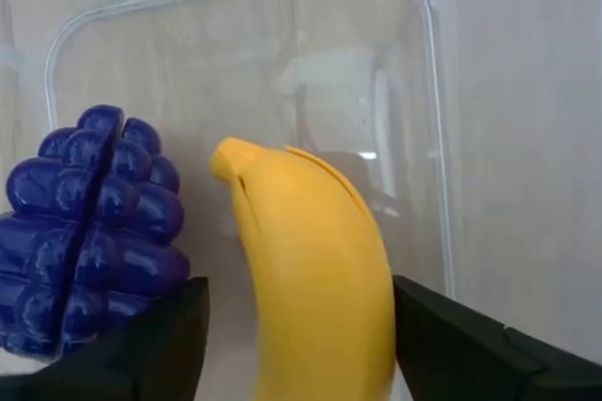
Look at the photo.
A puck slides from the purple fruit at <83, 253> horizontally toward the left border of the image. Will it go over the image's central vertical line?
no

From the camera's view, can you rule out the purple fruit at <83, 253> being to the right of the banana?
yes

